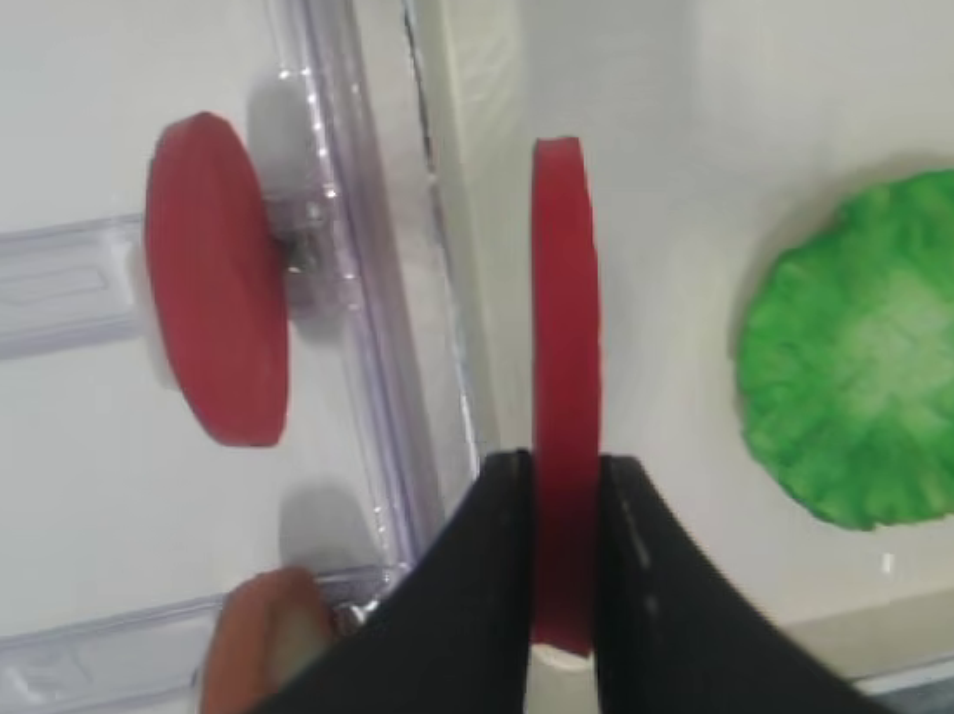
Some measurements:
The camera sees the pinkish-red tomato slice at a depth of 10.7 centimetres.
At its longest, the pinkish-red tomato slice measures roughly 6.9 centimetres.
